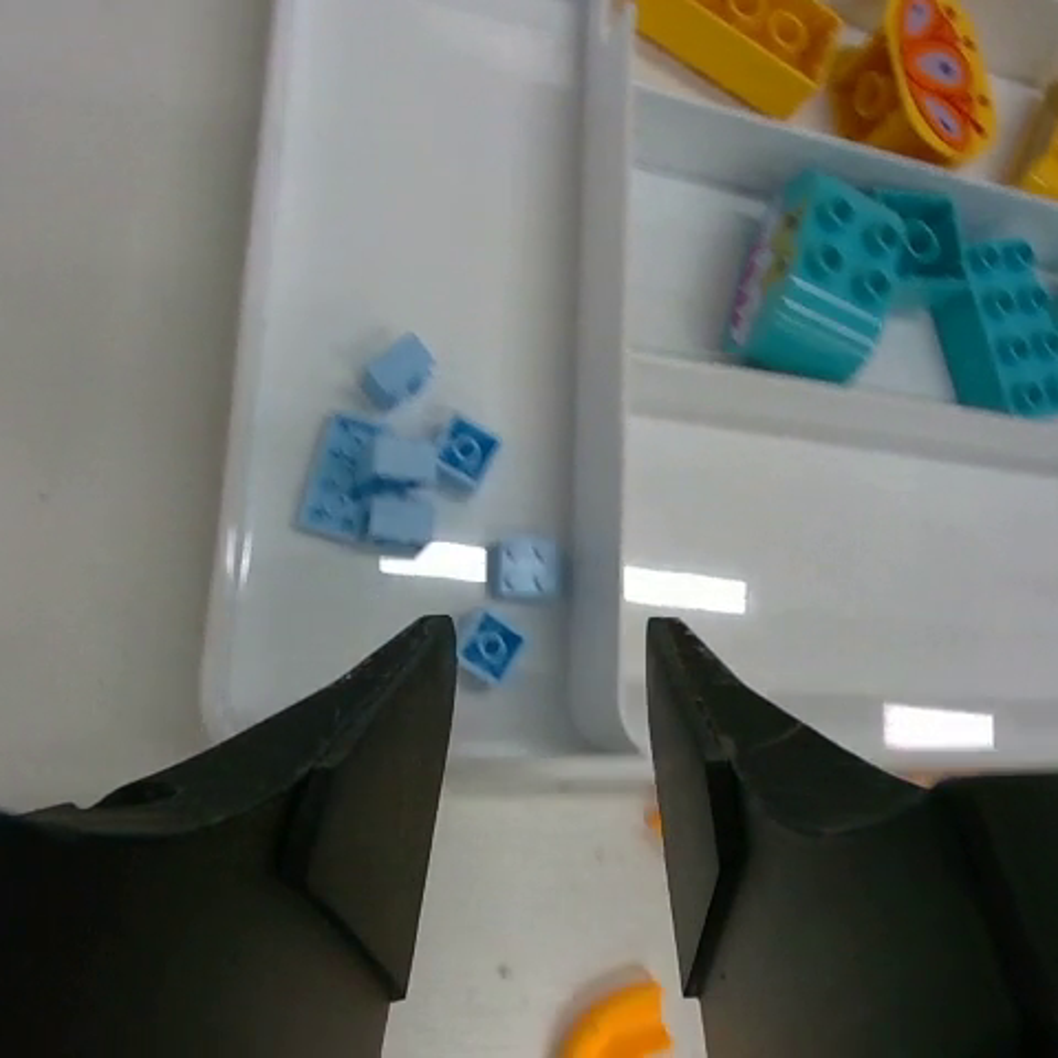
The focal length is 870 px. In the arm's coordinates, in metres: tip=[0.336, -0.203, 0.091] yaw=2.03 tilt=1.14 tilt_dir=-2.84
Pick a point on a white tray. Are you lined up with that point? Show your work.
White tray: at (494, 177)
Going straight down, the gripper lands at: (477, 669)
Gap right in the image ≈ 0.002 m
Gap up in the image ≈ 0.145 m
Image right, in the arm's axes = (cos(yaw), sin(yaw)) = (cos(2.03), sin(2.03)) = (-0.443, 0.896)
Image up, in the arm's axes = (-sin(yaw), cos(yaw)) = (-0.896, -0.443)
Move = gap right × image right + gap up × image up = 0.002 × (-0.443, 0.896) + 0.145 × (-0.896, -0.443) = (-0.131, -0.062) m
New position = tip + move = (0.336, -0.203) + (-0.131, -0.062) = (0.205, -0.265) m
Distance to move = √((-0.131)² + (-0.062)²) = 0.145 m
Lined up (within 0.02 m)? 0.145 ≥ 0.02, so no
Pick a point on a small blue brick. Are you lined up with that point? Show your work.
Small blue brick: at (402, 369)
Going straight down, the gripper lands at: (477, 669)
Gap right in the image ≈ -0.022 m
Gap up in the image ≈ 0.075 m
Image right, in the arm's axes = (cos(yaw), sin(yaw)) = (cos(2.03), sin(2.03)) = (-0.443, 0.896)
Image up, in the arm's axes = (-sin(yaw), cos(yaw)) = (-0.896, -0.443)
Move = gap right × image right + gap up × image up = -0.022 × (-0.443, 0.896) + 0.075 × (-0.896, -0.443) = (-0.057, -0.053) m
New position = tip + move = (0.336, -0.203) + (-0.057, -0.053) = (0.279, -0.256) m
Distance to move = √((-0.057)² + (-0.053)²) = 0.078 m
Lined up (within 0.02 m)? 0.078 ≥ 0.02, so no
